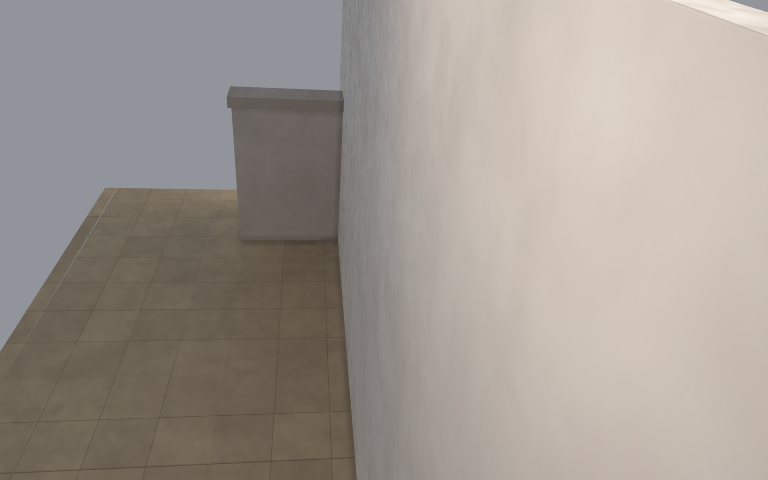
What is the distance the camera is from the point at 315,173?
14.107ft

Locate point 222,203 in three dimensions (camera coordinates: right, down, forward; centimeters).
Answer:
(-140.7, -31.8, 500.6)

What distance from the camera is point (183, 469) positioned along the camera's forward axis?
110.15 inches

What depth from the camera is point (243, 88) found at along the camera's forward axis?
4.030 metres

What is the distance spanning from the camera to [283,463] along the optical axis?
2.869m

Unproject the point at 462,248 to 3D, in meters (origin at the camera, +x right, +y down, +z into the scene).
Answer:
(0.127, 0.014, 0.930)

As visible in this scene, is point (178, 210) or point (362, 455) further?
point (178, 210)

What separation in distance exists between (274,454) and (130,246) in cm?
224.2

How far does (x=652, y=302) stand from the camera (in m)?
0.419

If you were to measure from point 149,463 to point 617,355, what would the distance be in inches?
113.36

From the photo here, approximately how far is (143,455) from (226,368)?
0.671 m

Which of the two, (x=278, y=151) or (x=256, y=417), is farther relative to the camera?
(x=278, y=151)

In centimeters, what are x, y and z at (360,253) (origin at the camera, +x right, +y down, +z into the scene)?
(-11.0, 6.3, 269.0)

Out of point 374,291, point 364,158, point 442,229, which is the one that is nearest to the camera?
point 442,229

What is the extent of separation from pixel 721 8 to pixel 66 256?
4.576 m

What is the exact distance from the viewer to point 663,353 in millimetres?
405

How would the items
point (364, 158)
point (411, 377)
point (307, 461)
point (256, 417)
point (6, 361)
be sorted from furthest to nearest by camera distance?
point (6, 361), point (256, 417), point (307, 461), point (364, 158), point (411, 377)

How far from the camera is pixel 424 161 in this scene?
1235mm

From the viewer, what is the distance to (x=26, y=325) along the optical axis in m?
3.552

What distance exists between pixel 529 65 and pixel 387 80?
1209 mm

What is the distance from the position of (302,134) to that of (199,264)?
1.219 meters

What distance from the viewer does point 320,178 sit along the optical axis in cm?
432.7
